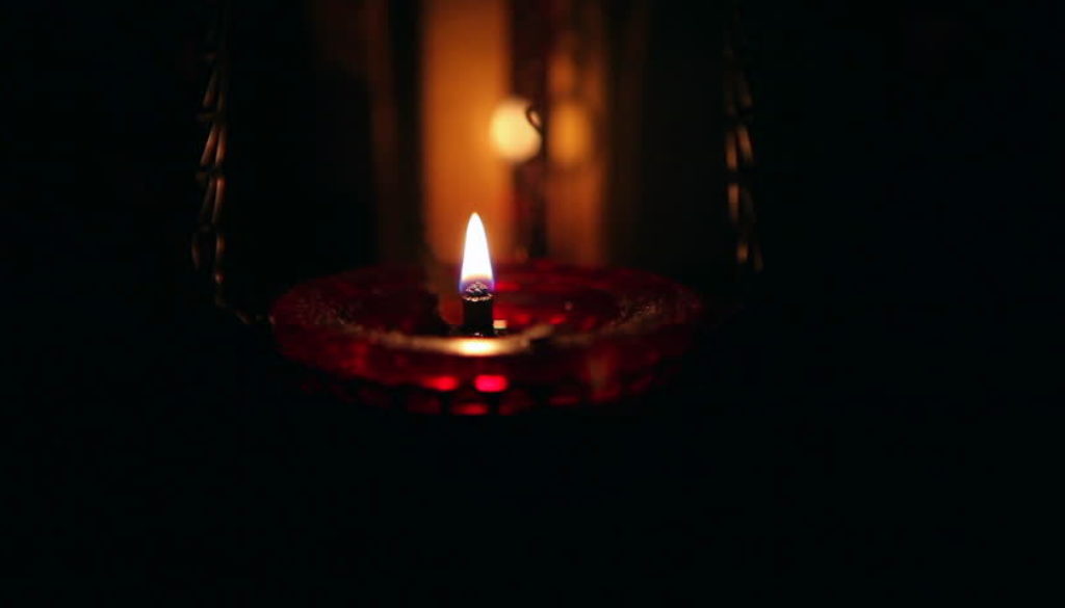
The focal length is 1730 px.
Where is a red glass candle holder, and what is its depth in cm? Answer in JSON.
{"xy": [498, 371], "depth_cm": 39.0}
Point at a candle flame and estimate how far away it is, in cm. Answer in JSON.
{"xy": [476, 257], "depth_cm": 45.2}
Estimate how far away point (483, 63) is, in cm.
55.8
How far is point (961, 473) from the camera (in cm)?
50.8
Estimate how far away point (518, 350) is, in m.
0.389
